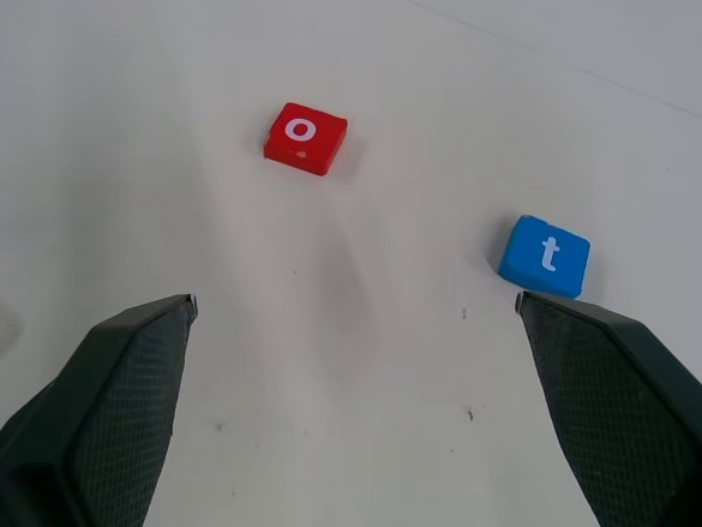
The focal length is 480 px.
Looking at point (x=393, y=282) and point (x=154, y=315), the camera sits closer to point (x=154, y=315).
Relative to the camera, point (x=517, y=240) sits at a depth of 21cm.
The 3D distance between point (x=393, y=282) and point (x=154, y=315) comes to 13cm.
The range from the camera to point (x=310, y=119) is 23cm.
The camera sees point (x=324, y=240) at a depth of 21cm.
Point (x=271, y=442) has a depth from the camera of 16cm.
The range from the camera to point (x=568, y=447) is 9cm.
